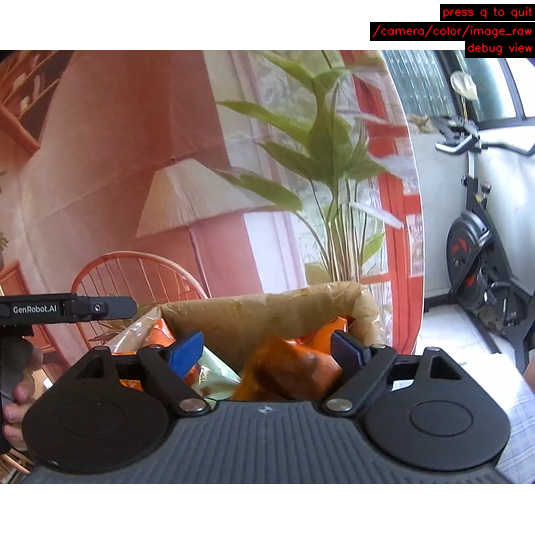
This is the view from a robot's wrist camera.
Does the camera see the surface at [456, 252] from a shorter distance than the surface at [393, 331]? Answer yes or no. no
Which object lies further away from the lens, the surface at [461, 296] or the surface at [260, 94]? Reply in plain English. The surface at [461, 296] is farther.
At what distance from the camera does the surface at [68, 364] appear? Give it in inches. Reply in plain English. Around 21.7 inches.
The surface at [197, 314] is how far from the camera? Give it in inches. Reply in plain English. That's 12.9 inches.
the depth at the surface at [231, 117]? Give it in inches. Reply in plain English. I'd say 15.2 inches.
